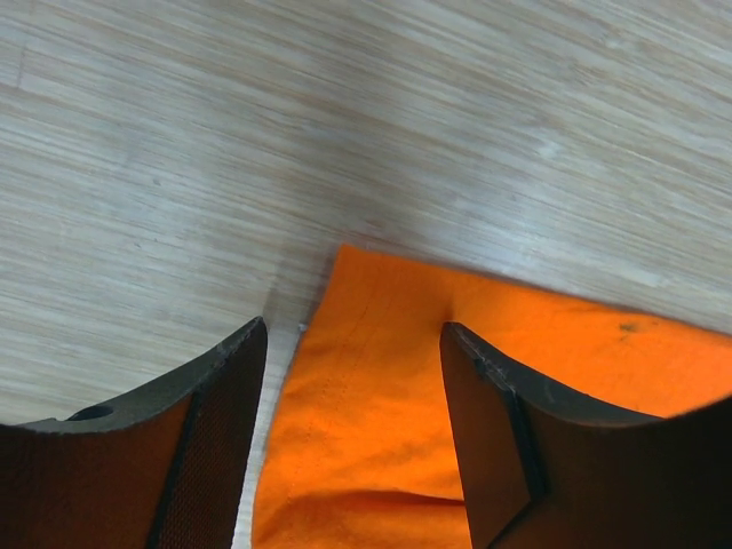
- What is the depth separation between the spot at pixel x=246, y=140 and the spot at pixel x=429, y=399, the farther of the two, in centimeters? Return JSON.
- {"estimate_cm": 3.7}
